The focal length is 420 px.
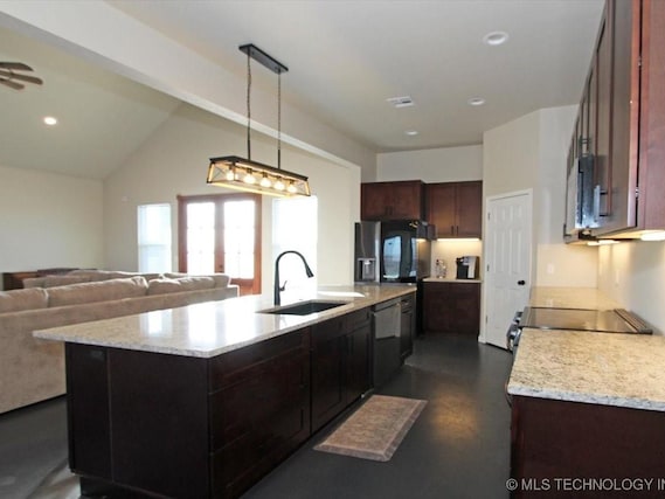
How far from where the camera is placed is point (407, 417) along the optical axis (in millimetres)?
3326

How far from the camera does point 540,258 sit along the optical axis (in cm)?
484

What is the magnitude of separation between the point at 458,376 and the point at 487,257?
2.05 m

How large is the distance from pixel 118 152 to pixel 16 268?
2.84 metres

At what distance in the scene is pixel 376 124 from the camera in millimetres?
5500

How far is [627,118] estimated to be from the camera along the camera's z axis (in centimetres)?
116

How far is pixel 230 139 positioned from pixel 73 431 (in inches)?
244

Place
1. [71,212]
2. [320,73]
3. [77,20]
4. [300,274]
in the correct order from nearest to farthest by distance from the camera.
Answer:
1. [77,20]
2. [320,73]
3. [300,274]
4. [71,212]

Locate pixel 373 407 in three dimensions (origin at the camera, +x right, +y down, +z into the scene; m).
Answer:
(0.35, 1.34, 3.56)

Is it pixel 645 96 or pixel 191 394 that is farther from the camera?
pixel 191 394

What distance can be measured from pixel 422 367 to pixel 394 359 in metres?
0.55

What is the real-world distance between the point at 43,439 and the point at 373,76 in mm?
3913

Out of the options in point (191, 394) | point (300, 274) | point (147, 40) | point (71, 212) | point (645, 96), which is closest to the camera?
point (645, 96)

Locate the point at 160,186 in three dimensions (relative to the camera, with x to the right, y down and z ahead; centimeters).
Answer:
(-346, -127, 863)

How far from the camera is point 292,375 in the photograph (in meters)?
2.62

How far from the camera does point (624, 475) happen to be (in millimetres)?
1264

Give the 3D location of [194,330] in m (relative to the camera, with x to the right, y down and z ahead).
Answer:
(-0.76, 0.45, 2.36)

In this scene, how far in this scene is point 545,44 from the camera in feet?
10.6

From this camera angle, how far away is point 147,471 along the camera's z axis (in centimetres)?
213

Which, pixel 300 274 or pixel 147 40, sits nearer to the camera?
pixel 147 40

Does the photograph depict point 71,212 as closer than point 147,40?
No

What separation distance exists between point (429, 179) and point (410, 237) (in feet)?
4.65

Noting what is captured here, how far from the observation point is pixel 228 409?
82.4 inches
